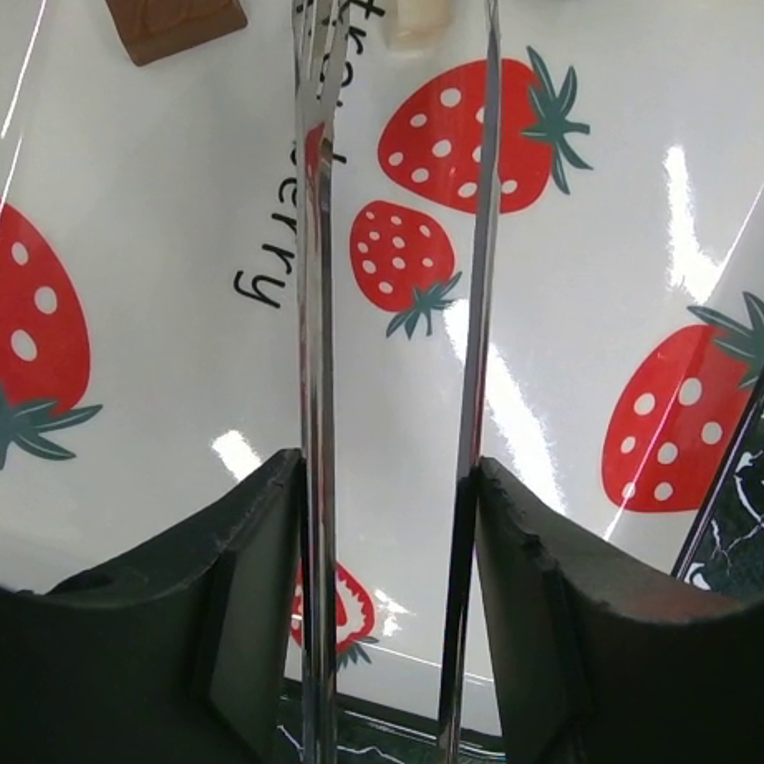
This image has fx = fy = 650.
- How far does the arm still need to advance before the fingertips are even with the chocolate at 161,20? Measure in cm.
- 11.3 centimeters
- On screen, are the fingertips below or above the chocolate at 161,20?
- below
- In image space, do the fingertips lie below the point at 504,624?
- no
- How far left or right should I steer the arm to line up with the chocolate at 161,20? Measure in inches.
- 2.6 inches to the left
